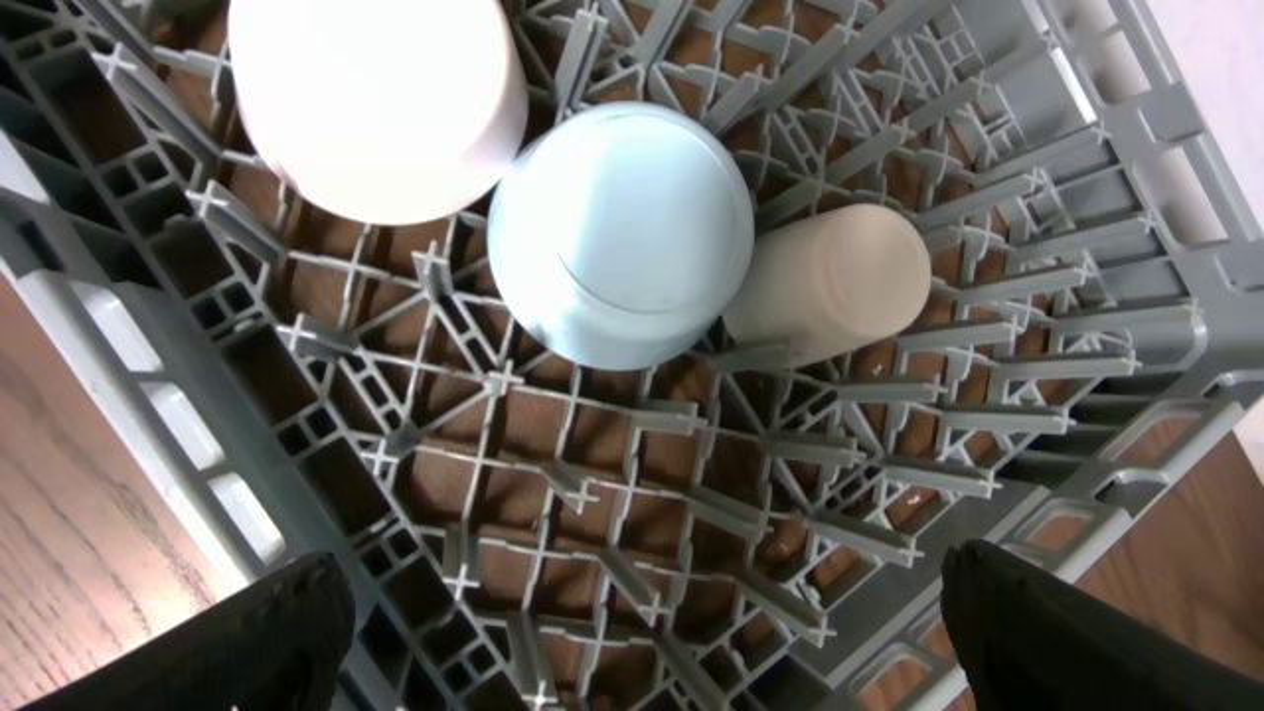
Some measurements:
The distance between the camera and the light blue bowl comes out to 252mm.
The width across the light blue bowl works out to 101mm.
